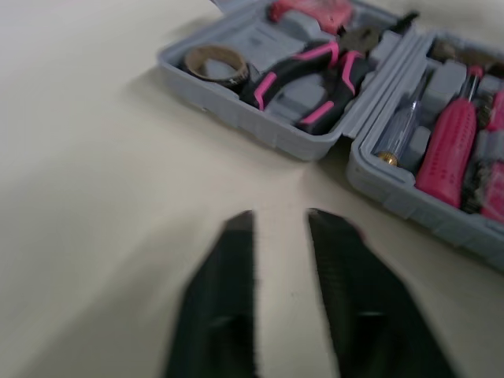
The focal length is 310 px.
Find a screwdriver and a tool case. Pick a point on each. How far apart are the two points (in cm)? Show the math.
Screwdriver: at (439, 177), depth ≈ 14.6 cm
Tool case: at (399, 61), depth ≈ 20.8 cm
Offset across the image ≈ 8.3 cm
Depth offset = 20.8 - 14.6 = 6.2 cm
Distance = √(offset across the image² + depth offset²) = √(8.3² + 6.2²) = 10.4 cm
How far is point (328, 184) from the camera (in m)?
0.161
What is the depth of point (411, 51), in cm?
22.1
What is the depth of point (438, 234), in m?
0.144
